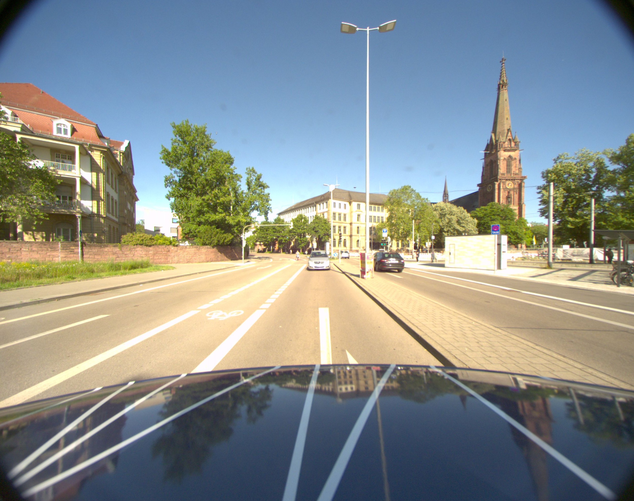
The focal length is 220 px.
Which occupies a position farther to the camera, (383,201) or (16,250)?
(383,201)

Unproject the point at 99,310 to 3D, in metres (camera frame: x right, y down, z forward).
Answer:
(-6.81, 1.79, 6.92)

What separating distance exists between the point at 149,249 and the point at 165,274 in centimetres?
1060

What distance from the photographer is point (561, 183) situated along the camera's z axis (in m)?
42.9

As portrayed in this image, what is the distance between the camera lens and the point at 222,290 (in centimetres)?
996

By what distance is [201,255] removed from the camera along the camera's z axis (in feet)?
96.5

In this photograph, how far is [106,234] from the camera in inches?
1210

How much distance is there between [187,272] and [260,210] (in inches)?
806

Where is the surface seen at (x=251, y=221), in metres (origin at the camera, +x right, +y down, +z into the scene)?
(-10.90, -5.18, 36.28)

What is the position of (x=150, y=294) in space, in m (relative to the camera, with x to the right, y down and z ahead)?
(-7.07, 1.76, 9.37)

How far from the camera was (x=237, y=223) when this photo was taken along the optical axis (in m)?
33.2

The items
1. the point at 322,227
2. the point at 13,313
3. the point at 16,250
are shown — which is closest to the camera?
the point at 13,313

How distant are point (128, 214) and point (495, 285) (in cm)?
5686

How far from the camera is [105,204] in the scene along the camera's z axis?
3031 centimetres

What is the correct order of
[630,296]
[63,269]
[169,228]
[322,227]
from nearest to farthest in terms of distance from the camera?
[630,296] → [63,269] → [322,227] → [169,228]

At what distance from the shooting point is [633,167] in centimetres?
3395

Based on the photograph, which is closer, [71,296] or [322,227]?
[71,296]

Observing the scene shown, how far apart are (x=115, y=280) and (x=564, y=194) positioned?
6441 cm

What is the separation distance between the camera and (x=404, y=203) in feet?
207

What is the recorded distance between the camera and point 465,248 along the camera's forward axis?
18719mm

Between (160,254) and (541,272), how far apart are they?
35.3 meters

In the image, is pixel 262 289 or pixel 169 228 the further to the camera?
pixel 169 228

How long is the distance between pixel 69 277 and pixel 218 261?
20.1 metres
